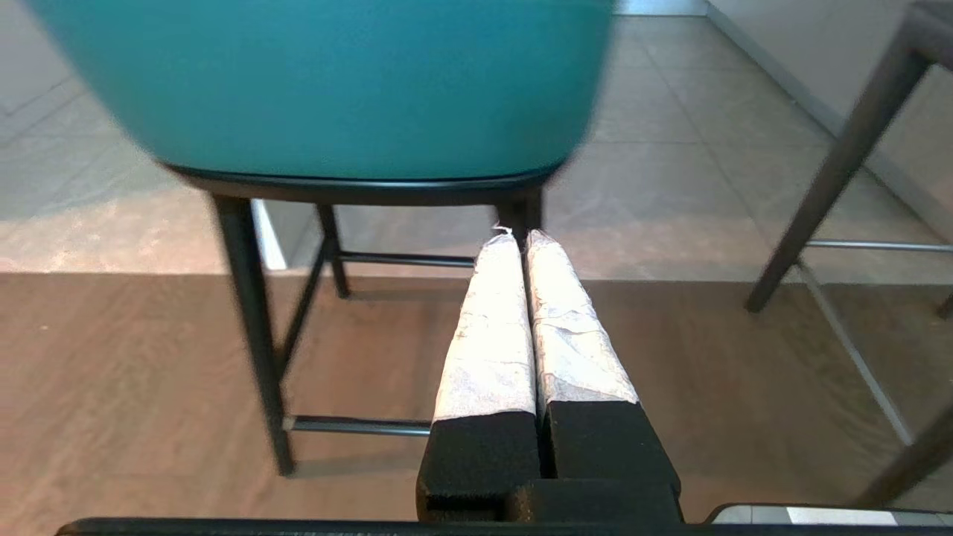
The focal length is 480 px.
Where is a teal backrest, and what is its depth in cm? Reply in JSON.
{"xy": [316, 88], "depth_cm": 29.1}
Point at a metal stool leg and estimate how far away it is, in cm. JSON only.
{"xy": [233, 217], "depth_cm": 45.8}
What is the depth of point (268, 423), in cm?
66.6
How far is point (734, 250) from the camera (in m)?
1.11
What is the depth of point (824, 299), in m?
0.82
